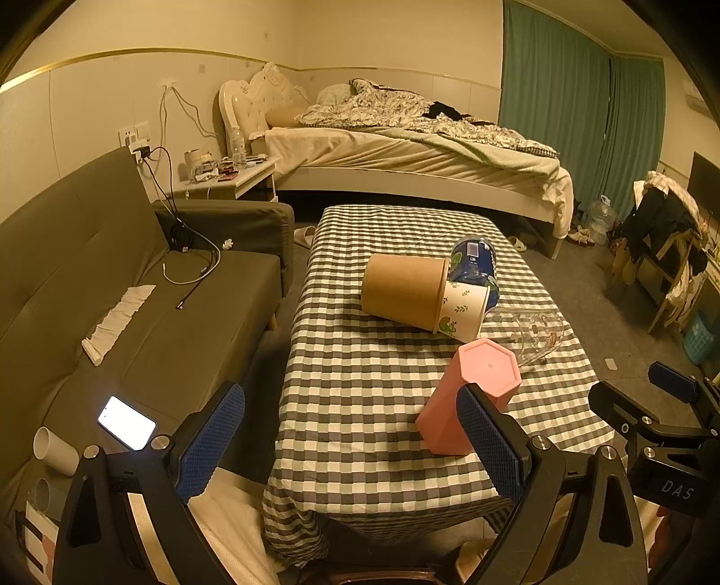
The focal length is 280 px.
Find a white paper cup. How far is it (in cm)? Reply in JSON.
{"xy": [463, 305], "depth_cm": 27.3}
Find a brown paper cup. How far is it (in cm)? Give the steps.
Location: (403, 289)
Opposite edges: (363, 285), (442, 295)
Span in pixels = √((442 - 363)² + (295 - 285)²) = 80 px
True span ≈ 8.5 cm
Distance from the camera = focal length × true span / span in pixels = 280 × 8.5 / 80 = 29.8 cm
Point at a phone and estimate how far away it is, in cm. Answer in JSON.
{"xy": [131, 427], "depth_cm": 37.4}
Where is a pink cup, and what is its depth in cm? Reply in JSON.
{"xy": [483, 362], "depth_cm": 17.5}
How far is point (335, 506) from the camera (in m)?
0.18
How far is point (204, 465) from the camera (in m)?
0.07
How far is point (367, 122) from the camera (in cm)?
126.9
